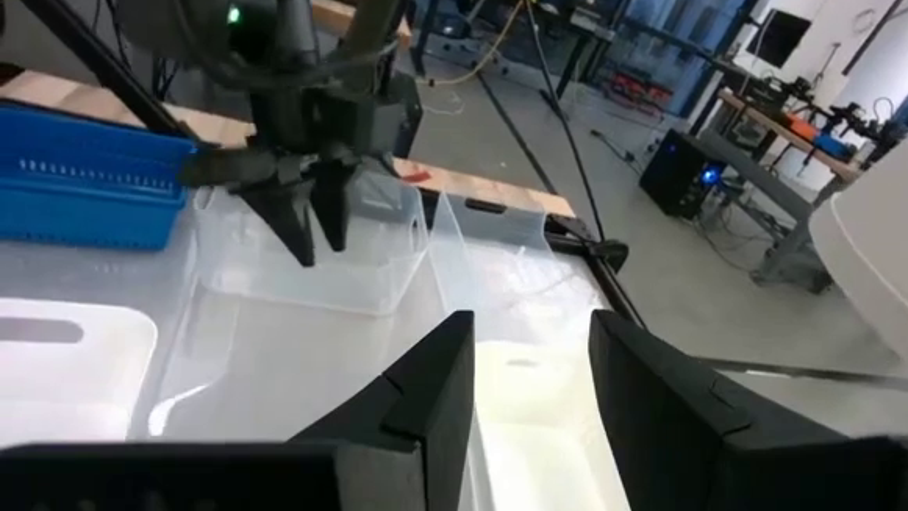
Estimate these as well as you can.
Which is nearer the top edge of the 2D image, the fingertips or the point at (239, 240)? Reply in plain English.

The point at (239, 240) is closer to the top edge than the fingertips.

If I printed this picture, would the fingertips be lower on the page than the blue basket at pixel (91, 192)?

Yes.

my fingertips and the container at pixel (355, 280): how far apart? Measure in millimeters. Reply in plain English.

Measured from the fingertips, the container at pixel (355, 280) is 440 millimeters away.

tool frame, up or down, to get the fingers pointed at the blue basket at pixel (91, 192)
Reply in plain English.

For pointing at the blue basket at pixel (91, 192), the required vertical shift in the gripper frame is down.

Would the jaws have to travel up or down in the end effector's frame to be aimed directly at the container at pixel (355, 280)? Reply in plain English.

To aim directly at the container at pixel (355, 280), the end effector must shift, in its own frame, down.

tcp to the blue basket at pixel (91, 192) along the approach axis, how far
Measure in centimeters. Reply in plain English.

The axial distance from the jaws to the blue basket at pixel (91, 192) is 28 centimeters.

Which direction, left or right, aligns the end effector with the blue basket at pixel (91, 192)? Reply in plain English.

Horizontally, the blue basket at pixel (91, 192) is offset from the gripper to the left.

